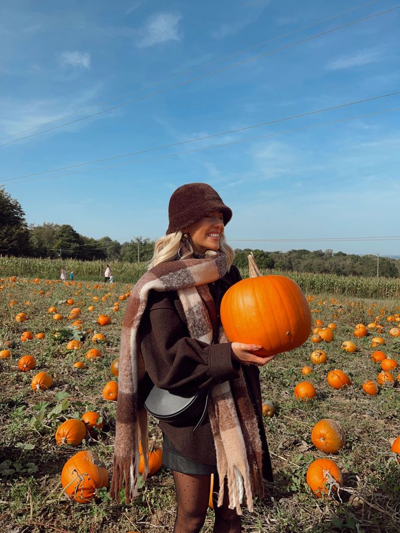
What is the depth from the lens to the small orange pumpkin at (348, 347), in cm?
604.7
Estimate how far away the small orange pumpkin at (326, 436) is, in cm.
319.9
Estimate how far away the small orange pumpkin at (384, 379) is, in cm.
460.2
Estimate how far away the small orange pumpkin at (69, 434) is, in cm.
331.4
